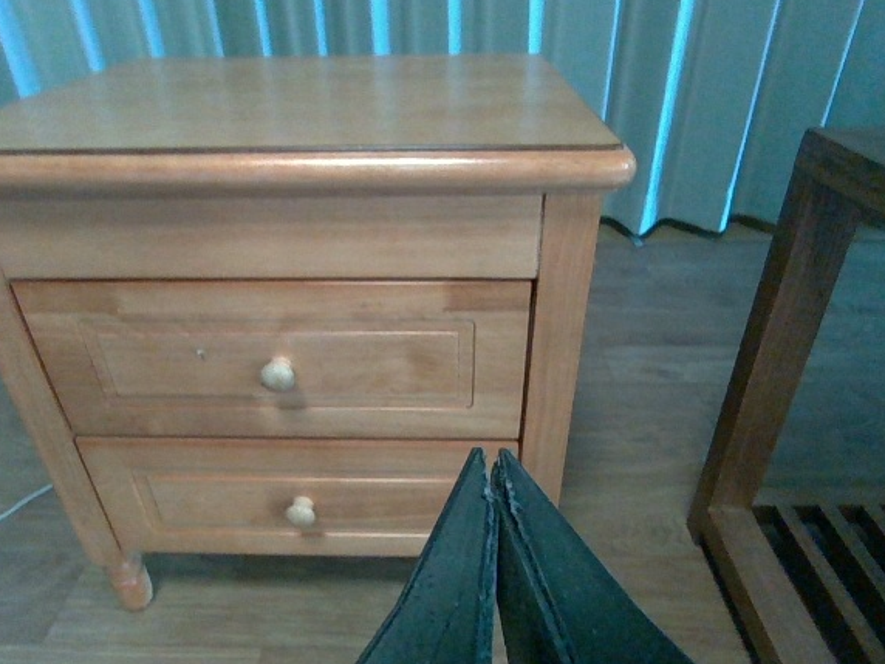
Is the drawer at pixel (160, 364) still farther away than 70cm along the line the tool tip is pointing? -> Nope.
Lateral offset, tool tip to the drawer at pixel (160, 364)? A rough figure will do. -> Left 21cm.
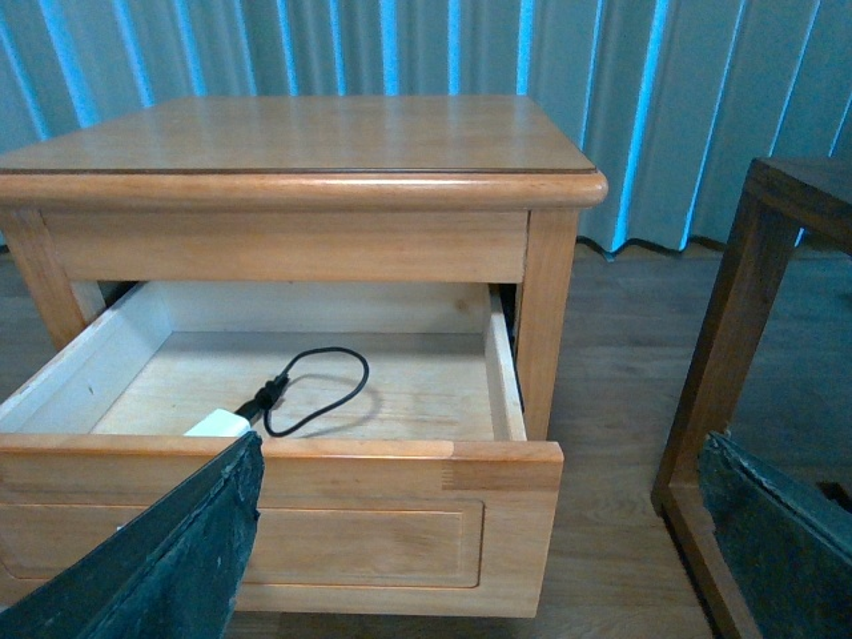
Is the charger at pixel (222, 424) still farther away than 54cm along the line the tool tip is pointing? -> Nope.
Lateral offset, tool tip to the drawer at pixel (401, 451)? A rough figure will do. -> Left 2cm.
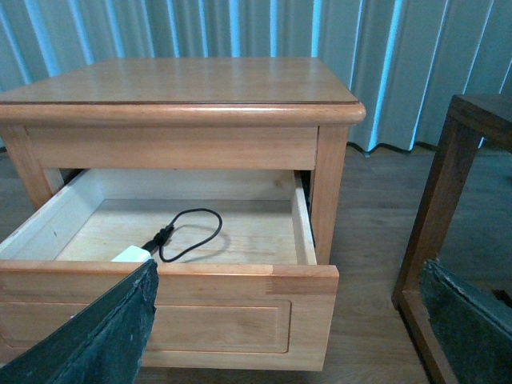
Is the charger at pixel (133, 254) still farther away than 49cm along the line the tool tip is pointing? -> Nope.
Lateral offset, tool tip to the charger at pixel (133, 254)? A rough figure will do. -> Left 17cm.
